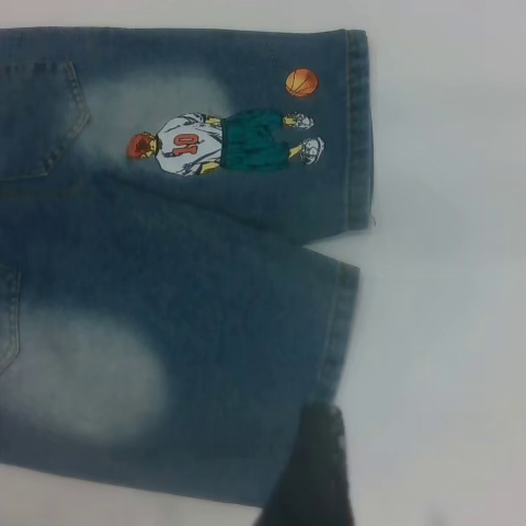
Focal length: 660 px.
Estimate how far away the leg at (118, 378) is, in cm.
52.4
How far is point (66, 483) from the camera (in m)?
0.494
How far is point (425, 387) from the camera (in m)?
0.478
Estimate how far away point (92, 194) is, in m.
0.569
